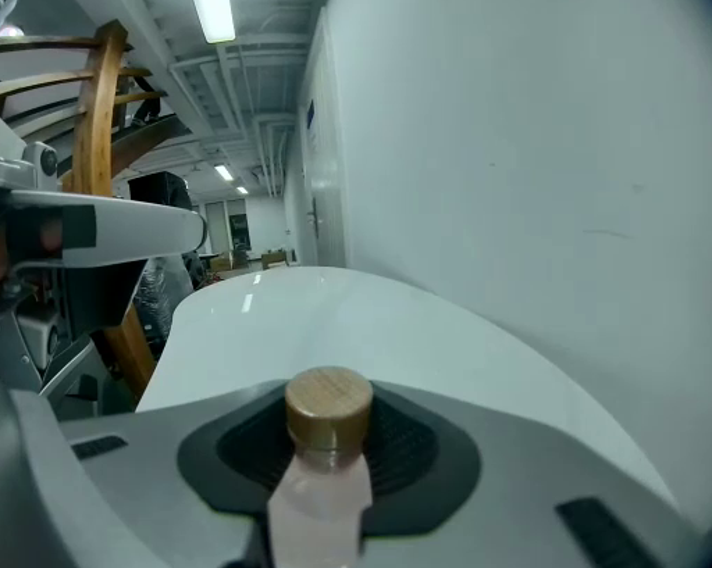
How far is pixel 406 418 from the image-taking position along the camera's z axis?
6.8 cm

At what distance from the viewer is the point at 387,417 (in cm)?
7.5

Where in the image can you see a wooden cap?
[330,408]

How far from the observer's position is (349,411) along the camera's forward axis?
0.240ft

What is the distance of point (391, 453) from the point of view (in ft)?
0.234

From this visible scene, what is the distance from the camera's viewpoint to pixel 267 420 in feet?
0.221
